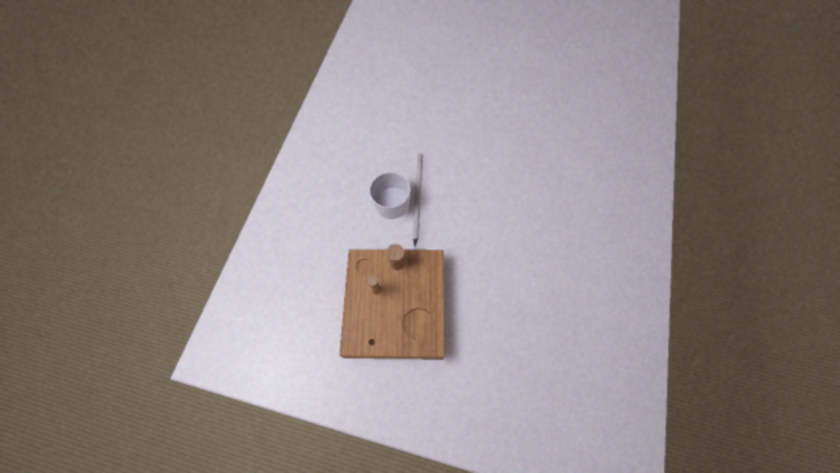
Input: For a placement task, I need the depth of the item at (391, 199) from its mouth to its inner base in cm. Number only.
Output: 3
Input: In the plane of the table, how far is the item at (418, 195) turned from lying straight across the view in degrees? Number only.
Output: 87
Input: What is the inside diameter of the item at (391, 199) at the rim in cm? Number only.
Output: 5
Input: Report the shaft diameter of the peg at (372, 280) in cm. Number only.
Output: 1
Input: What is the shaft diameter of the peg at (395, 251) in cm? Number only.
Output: 2
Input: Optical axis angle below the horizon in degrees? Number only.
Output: 66
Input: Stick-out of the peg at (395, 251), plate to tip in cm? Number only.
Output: 3
